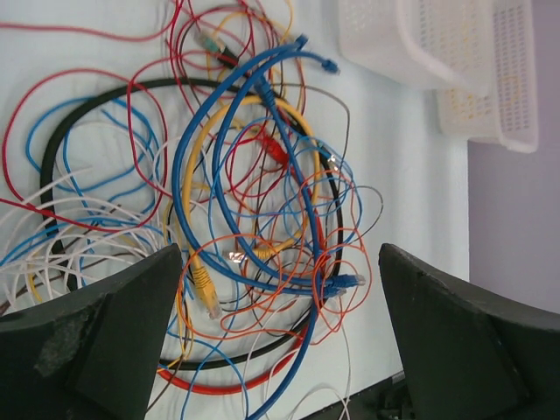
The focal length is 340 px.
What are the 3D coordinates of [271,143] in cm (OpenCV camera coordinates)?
(-1.1, -6.7, 33.1)

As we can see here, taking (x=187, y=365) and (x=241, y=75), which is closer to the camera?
(x=187, y=365)

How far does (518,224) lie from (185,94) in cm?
71.1

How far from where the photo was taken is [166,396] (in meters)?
0.264

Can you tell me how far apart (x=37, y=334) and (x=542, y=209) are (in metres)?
0.825

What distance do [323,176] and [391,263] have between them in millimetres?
260

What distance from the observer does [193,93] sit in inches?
11.00

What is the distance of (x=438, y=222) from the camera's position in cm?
59.5

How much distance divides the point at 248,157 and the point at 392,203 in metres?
0.260

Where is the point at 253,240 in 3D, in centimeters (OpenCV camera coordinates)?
(-2.7, 2.5, 31.4)

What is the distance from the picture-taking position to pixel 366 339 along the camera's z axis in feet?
1.450

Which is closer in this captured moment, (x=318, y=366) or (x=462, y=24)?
(x=318, y=366)

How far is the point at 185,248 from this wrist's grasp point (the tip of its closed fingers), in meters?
0.148

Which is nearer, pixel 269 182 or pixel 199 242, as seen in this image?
pixel 199 242

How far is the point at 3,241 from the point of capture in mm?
201

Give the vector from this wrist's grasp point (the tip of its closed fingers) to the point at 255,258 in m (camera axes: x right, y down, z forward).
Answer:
(-0.023, 0.023, 0.150)

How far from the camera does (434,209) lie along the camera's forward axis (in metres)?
0.585

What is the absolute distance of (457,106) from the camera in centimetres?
56.6

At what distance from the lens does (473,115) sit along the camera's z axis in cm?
54.1

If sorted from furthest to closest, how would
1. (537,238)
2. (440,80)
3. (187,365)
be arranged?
(537,238) → (440,80) → (187,365)

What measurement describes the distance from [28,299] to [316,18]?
0.389m

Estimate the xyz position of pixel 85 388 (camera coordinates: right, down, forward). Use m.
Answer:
(-0.045, 0.040, 0.078)

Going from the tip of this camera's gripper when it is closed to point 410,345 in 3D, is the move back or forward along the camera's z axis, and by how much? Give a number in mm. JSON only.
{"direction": "back", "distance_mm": 35}

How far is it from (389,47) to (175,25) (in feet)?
0.704

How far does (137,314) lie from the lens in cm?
10.5

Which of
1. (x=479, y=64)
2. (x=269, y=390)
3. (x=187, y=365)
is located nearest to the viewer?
(x=187, y=365)

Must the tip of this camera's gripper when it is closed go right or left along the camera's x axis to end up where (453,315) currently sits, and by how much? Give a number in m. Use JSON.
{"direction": "right", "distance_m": 0.045}
